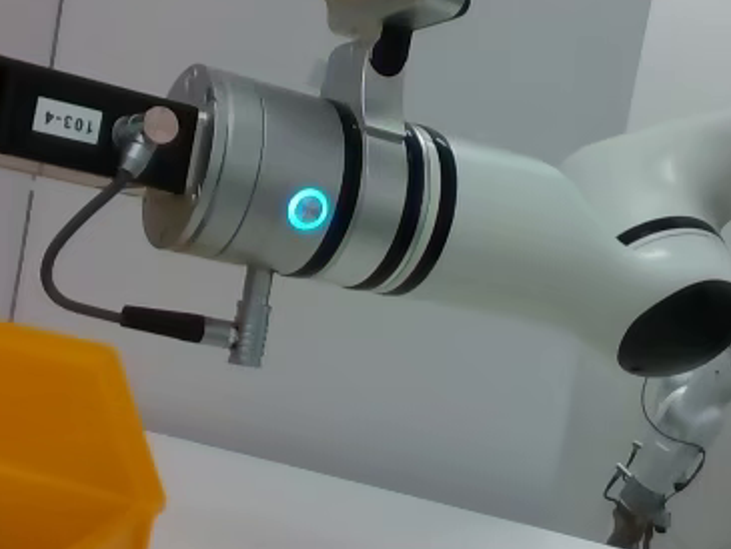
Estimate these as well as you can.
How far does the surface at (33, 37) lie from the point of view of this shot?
By my estimate, the surface at (33, 37) is 0.837 metres from the camera.
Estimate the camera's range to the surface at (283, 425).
The surface at (283, 425) has a depth from the camera of 0.854 metres.
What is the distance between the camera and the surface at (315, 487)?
The z-distance from the camera to the surface at (315, 487) is 0.781 metres.
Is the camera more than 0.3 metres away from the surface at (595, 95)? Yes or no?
yes
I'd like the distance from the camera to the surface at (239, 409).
The distance from the camera to the surface at (239, 409) is 0.858 metres.
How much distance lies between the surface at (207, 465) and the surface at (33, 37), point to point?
A straight line from the surface at (207, 465) to the surface at (33, 37) would be 0.316 metres long.
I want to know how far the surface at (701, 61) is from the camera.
From where the picture was taken, the surface at (701, 61) is about 2.412 metres away.
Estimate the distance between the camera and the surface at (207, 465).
The estimated depth of the surface at (207, 465) from the camera is 0.784 metres.
